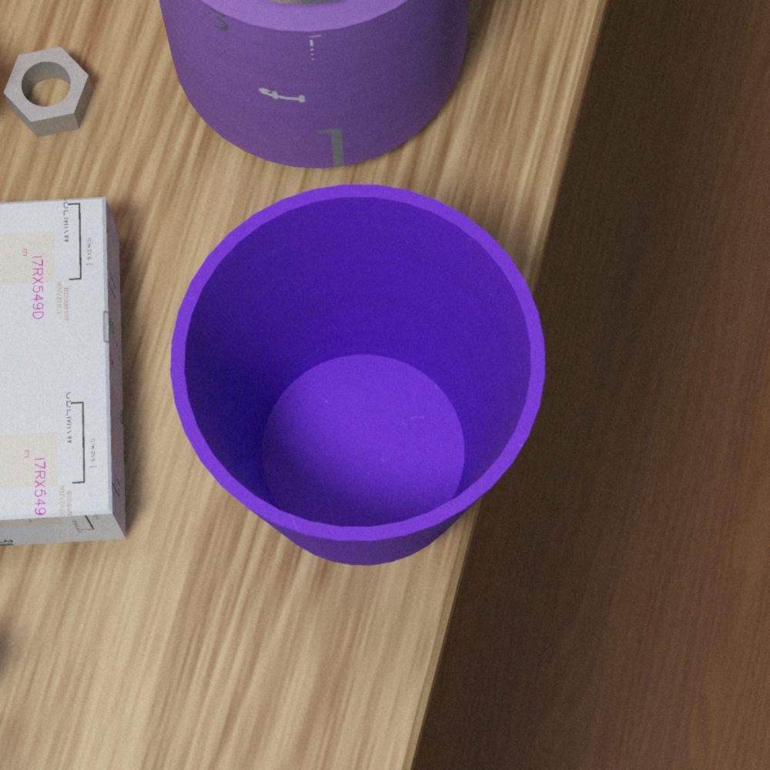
Prompt: Identify whichever of the point at (514, 480) and the cup at (358, 368) lies farther from the camera.
Response: The point at (514, 480)

Prompt: Compute the depth of the nut at (41, 71) in camera coordinates. (Unit: mm)
Response: About 559 millimetres

Prompt: how far between the point at (736, 664) and the cup at (358, 368)
(Unit: mm)
Response: About 713 millimetres

Prompt: Work out how far the point at (518, 420) is from the camera's viewpoint. (Unit: mm)
Response: About 455 millimetres

Prompt: please estimate depth for the point at (600, 347)
(Unit: mm)
Response: About 1255 millimetres

Prompt: Give the depth of the point at (736, 664) relative to the camera. (Unit: mm)
Response: About 1200 millimetres

